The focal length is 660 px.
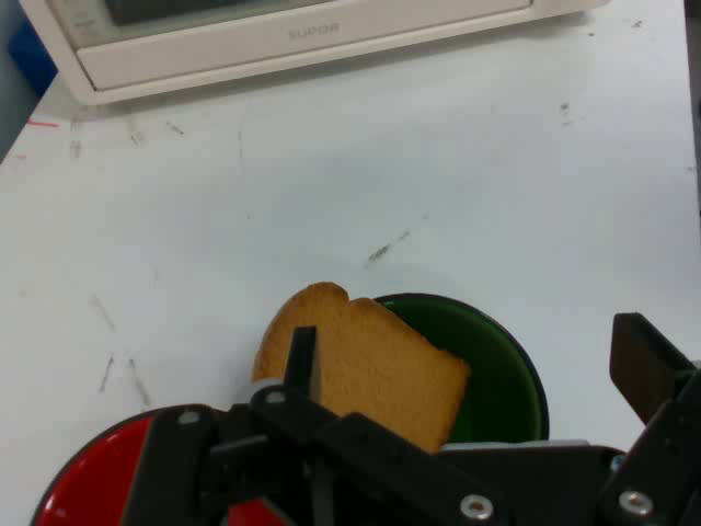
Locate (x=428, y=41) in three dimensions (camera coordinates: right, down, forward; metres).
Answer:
(0.076, -0.217, 0.654)

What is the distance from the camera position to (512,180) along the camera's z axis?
1.819 feet

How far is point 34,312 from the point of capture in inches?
20.62

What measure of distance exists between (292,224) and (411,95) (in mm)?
177

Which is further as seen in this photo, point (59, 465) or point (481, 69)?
point (481, 69)

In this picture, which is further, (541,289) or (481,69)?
(481,69)

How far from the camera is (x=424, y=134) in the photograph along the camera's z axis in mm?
592

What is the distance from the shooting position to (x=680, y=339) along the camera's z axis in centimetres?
46.6

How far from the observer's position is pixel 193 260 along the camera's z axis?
1.764 ft

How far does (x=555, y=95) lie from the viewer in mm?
603

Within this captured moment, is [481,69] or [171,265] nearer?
[171,265]

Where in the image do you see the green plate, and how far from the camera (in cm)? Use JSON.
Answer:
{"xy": [493, 374], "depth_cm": 42.6}

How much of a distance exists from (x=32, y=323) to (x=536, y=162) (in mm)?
427

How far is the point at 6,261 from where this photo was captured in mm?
554

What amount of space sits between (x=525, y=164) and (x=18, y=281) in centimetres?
42.8

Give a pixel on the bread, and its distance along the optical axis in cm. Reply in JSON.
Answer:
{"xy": [367, 367], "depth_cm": 40.8}

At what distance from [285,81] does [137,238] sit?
213mm

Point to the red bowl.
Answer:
(93,477)

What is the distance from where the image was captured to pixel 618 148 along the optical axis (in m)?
0.56

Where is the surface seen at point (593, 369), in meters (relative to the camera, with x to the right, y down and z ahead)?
(0.166, 0.074, 0.460)
